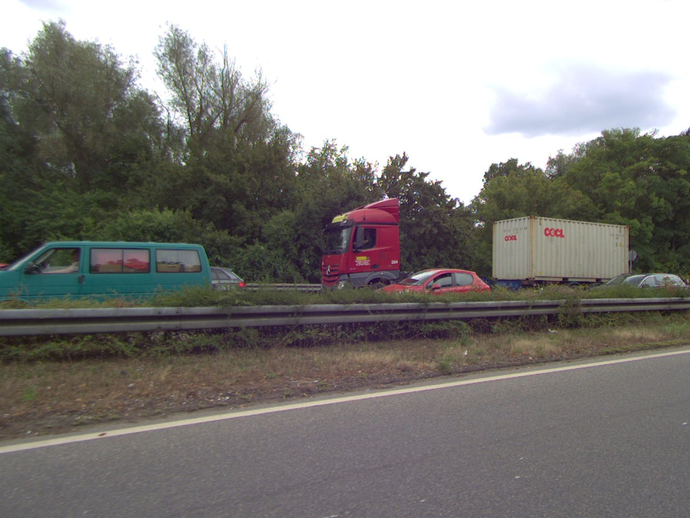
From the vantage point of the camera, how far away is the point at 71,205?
93.8ft

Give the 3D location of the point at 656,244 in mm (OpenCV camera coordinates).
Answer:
(27755, -1273, 39642)

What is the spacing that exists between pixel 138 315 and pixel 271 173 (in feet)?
90.0

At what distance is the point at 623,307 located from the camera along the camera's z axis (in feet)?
35.8

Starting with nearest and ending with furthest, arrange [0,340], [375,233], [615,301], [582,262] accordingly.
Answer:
[0,340], [615,301], [375,233], [582,262]

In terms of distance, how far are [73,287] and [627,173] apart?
139ft

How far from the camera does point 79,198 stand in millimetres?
28836

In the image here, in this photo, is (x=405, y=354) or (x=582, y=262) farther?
(x=582, y=262)

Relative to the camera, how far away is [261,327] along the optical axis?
282 inches

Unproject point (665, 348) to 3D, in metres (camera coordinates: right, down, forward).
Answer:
(5.81, 1.56, 8.04)

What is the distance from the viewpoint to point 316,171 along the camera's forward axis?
39310 mm

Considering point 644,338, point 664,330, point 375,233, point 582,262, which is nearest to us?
point 644,338

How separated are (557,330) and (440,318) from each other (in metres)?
2.73

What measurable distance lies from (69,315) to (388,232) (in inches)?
457

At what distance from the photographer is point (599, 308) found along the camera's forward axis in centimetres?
1054

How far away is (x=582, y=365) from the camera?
648 centimetres

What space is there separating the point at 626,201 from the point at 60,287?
133 ft

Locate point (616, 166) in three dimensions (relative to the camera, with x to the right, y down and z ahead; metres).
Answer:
(24.00, -7.87, 39.57)

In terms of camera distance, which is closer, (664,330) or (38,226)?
(664,330)

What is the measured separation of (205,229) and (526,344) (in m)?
20.5

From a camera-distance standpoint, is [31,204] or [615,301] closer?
[615,301]

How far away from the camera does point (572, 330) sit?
9.42 m

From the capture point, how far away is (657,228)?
38766mm
